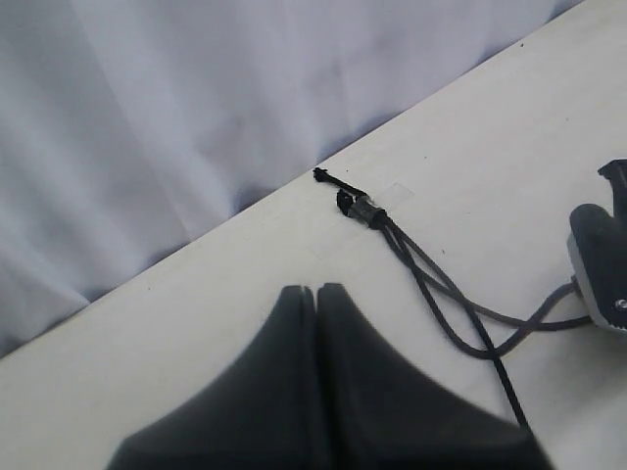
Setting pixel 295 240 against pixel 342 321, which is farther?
pixel 295 240

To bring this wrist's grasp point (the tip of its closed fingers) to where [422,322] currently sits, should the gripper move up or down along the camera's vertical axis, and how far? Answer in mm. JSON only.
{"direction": "down", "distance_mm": 72}

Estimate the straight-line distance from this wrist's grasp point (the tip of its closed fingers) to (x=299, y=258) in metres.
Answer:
0.421

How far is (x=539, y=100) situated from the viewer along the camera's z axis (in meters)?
0.650

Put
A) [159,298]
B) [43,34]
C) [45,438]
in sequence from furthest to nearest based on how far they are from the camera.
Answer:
[159,298] → [45,438] → [43,34]

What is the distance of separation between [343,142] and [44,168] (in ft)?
1.198

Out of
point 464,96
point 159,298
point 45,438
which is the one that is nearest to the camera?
point 45,438

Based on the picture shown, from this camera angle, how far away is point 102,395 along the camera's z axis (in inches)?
18.53

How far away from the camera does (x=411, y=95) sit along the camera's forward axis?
2.263ft

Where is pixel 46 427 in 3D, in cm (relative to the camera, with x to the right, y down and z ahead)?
(-25.0, 20.2, 45.9)

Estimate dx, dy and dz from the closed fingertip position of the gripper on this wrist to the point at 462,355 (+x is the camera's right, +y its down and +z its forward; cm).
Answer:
(13.1, 9.4, 30.8)

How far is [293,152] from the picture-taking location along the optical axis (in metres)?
0.616

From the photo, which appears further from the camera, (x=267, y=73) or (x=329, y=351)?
(x=267, y=73)

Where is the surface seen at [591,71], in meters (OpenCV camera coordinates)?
(0.384, -0.194, 0.671)

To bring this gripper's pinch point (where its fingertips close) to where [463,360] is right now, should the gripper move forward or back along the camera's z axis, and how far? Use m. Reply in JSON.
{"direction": "forward", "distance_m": 0.304}

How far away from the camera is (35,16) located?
0.374m

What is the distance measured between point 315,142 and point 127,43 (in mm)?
270

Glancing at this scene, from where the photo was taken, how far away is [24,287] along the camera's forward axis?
1.589 feet

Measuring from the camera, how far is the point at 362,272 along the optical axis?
510 mm

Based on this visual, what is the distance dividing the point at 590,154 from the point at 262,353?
59.3 cm

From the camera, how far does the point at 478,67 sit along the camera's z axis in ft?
2.404

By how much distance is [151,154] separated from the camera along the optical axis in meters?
0.497

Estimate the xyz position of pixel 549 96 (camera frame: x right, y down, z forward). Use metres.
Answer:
(0.317, -0.156, 0.651)

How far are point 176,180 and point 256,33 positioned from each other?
17.8 cm

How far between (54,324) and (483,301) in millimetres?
457

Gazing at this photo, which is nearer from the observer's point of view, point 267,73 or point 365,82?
point 267,73

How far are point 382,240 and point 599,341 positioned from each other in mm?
219
